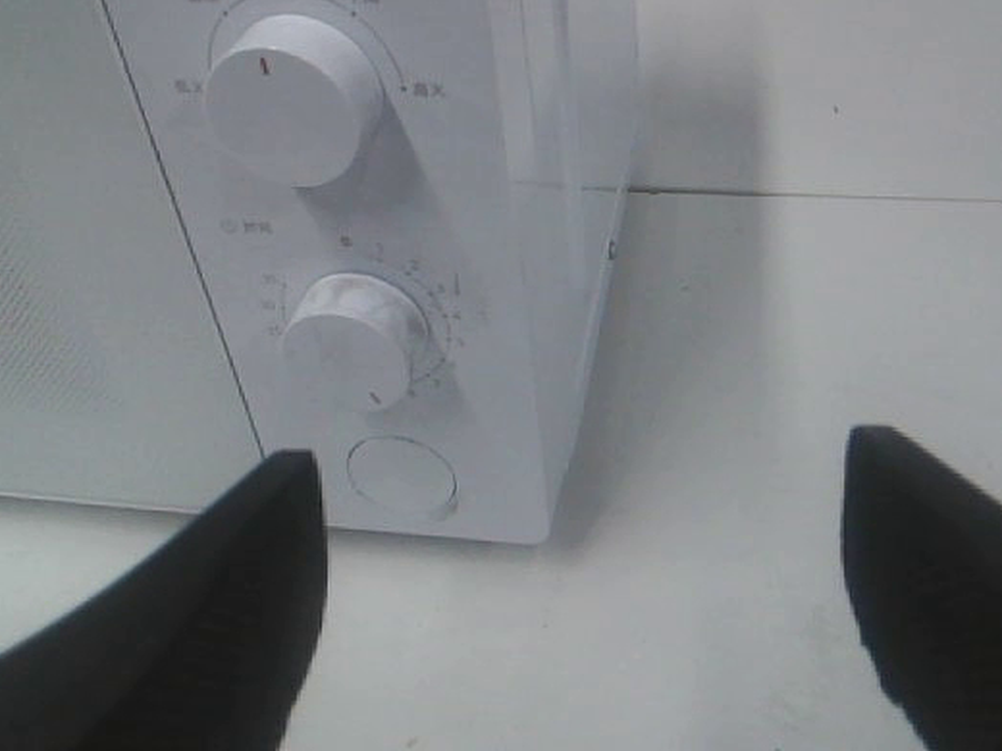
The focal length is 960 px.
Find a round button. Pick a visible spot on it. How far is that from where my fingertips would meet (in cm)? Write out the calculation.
Where the fingertips would meet: at (570, 503), depth: about 12.0 cm
Round button: at (399, 476), depth: about 30.5 cm
Ahead = object depth - fingertip depth = 30.5 - 12.0 = 18.5 cm
Right of the fingertips: about -5.4 cm
Down from the fingertips: about 3.9 cm
Total distance = sqrt(ahead^2 + right^2 + down^2) = sqrt(18.5^2 + (-5.4)^2 + 3.9^2) = 19.7 cm
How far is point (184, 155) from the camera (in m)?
0.246
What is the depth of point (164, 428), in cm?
31.0
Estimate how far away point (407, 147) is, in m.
0.236
